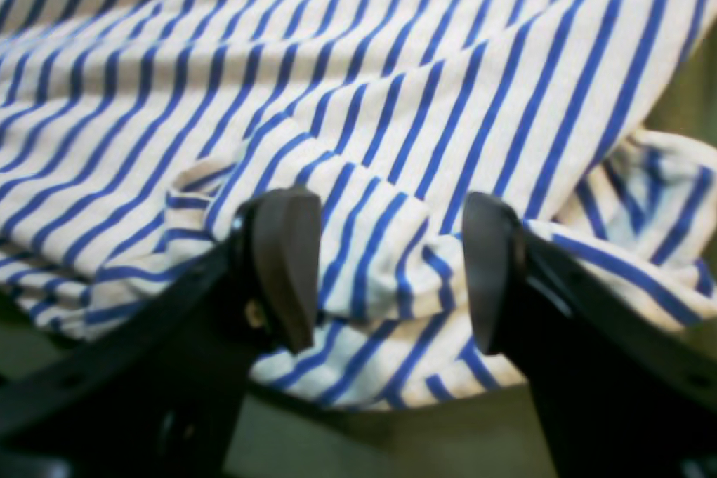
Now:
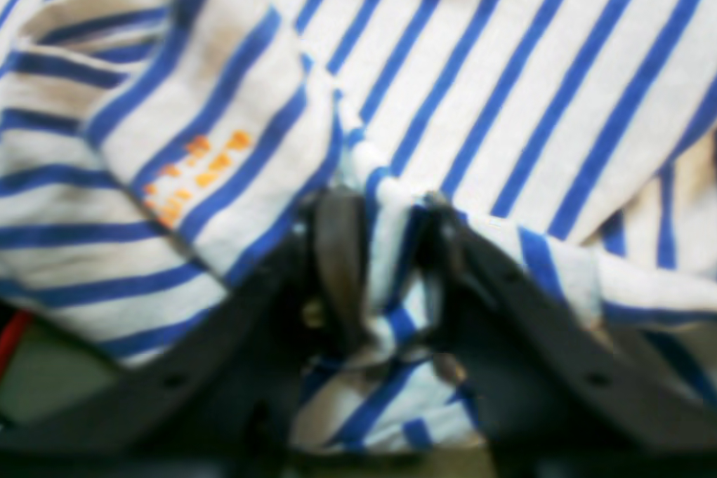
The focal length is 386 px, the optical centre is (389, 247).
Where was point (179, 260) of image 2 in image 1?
hidden
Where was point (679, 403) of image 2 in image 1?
on the gripper
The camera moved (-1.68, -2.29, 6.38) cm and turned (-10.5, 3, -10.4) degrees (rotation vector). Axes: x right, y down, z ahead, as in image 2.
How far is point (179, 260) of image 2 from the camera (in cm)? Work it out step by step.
In image 1: hidden, so can't triangulate
Estimated depth ~ 11.1 cm
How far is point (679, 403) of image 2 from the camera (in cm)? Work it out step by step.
In image 1: it moves with the camera, so can't triangulate
Estimated depth ~ 5.2 cm
